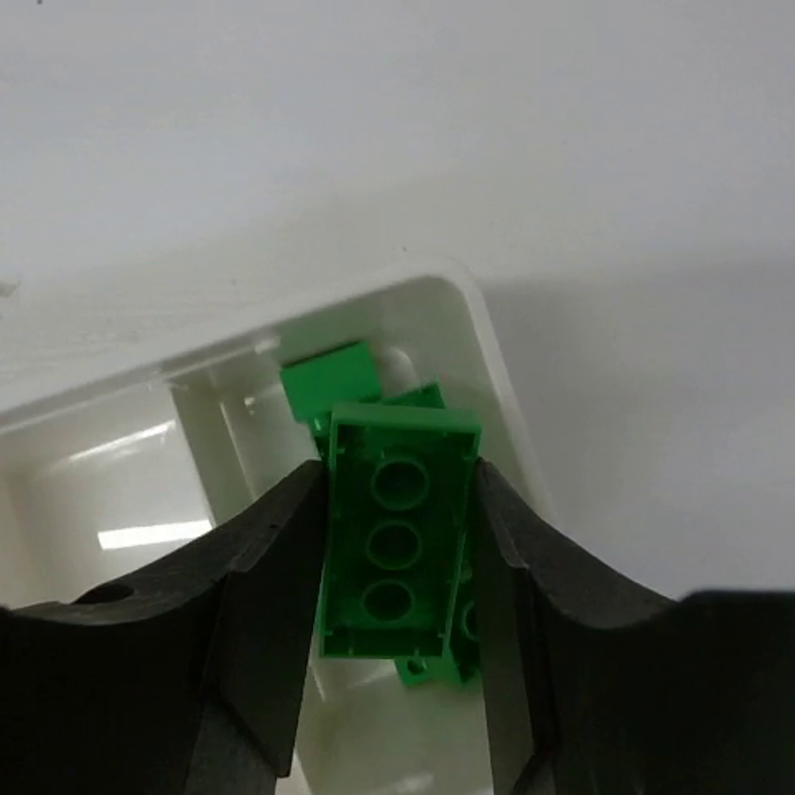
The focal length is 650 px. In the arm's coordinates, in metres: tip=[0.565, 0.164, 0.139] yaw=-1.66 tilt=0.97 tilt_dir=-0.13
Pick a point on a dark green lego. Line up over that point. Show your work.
Dark green lego: at (395, 555)
Going straight down, the gripper lands at: (396, 476)
Offset right in the image ≈ 0.000 m
Offset up in the image ≈ -0.018 m
Image right, in the arm's axes = (cos(yaw), sin(yaw)) = (cos(-1.66), sin(-1.66)) = (-0.089, -0.996)
Image up, in the arm's axes = (-sin(yaw), cos(yaw)) = (0.996, -0.089)
Move = offset right * image right + offset up * image up = 0.000 * (-0.089, -0.996) + (-0.018) * (0.996, -0.089) = (-0.018, 0.002) m
Target = tip + move = (0.565, 0.164) + (-0.018, 0.002) = (0.547, 0.166) m
Distance to move = sqrt((-0.018)^2 + 0.002^2) = 0.018 m
Lined up before moving (within 0.02 m)? 0.018 < 0.02, so yes
